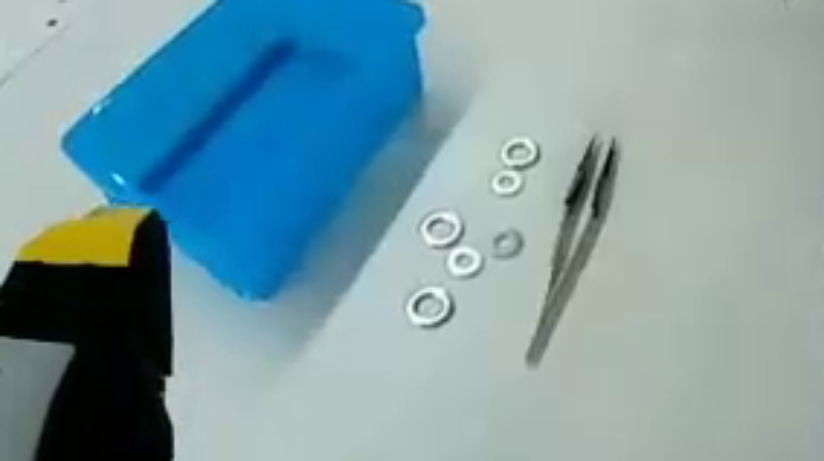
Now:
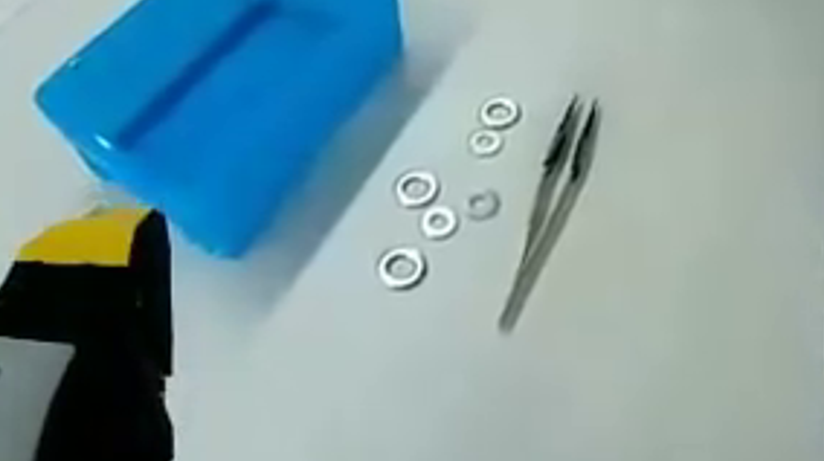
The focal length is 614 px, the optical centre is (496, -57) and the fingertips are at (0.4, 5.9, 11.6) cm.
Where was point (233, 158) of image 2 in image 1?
[258, 201]
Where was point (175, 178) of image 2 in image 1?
[200, 220]
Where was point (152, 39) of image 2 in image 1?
[174, 84]
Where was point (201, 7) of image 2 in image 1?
[222, 52]
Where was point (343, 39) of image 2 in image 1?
[360, 81]
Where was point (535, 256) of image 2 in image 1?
[559, 293]
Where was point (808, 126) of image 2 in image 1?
[819, 158]
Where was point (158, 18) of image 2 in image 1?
[179, 64]
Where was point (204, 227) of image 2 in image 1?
[233, 271]
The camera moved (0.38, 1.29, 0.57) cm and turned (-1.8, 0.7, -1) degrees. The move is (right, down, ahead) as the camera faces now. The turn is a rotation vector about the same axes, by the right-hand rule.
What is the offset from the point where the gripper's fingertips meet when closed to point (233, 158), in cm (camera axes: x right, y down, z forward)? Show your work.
Match in image 1: (258, 201)
Lens distortion: too large to triangulate
Estimated depth ≈ 20.5 cm
Right of the camera ≈ -9.9 cm
Down from the camera ≈ 8.1 cm
Offset = (right, down, depth) − fingertips = (-9.9, 8.1, 20.5) − (0.4, 5.9, 11.6) = (-10.3, 2.2, 8.9) cm
Between the fingers? no
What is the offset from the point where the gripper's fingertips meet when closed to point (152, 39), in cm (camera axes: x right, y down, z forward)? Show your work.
Match in image 1: (174, 84)
Lens distortion: too large to triangulate
Estimated depth ≈ 28.8 cm
Right of the camera ≈ -18.4 cm
Down from the camera ≈ 5.1 cm
Offset = (right, down, depth) − fingertips = (-18.4, 5.1, 28.8) − (0.4, 5.9, 11.6) = (-18.8, -0.8, 17.2) cm
Between the fingers? no
